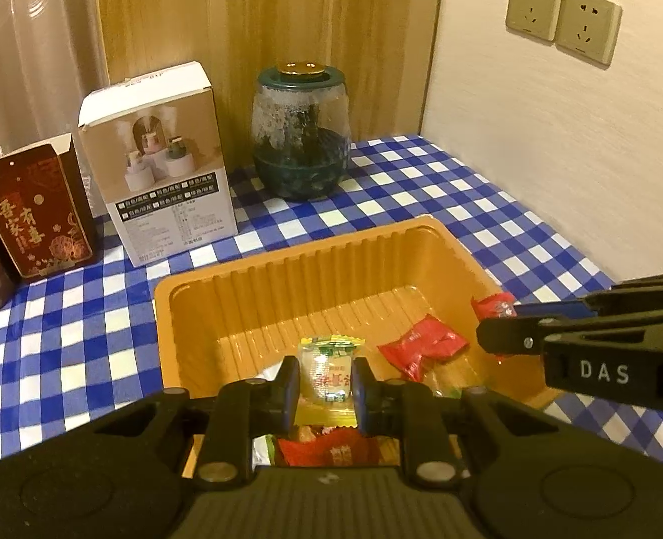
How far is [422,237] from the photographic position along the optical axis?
353 millimetres

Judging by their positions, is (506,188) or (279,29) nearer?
(279,29)

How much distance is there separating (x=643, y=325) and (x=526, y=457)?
8.8 centimetres

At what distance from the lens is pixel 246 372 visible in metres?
0.30

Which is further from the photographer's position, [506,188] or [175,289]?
[506,188]

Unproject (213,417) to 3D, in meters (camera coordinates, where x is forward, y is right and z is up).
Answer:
(0.080, -0.028, -0.035)

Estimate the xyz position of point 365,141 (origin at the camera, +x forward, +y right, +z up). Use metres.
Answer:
(0.609, 0.057, 0.218)

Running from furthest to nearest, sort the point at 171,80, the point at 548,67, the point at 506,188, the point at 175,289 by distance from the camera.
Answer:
the point at 506,188 → the point at 548,67 → the point at 171,80 → the point at 175,289

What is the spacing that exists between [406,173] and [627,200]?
1.062 feet

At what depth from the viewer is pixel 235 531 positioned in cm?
4.4

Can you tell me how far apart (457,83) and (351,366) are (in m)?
0.56

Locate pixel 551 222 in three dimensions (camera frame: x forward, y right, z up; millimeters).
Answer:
(474, 320, 69)

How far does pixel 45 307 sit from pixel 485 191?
1.994 ft

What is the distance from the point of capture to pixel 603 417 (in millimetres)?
265

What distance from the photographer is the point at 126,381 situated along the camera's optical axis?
0.934 feet

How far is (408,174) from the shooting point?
21.32 inches

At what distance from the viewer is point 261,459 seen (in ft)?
0.71

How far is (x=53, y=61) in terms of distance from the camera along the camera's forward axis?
2.607ft

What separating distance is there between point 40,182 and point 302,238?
0.30 meters

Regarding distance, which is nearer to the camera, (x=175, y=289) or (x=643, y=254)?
(x=175, y=289)

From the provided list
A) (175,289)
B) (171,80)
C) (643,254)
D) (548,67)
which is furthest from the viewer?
(548,67)

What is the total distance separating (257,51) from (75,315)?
0.39 meters

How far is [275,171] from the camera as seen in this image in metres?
0.43
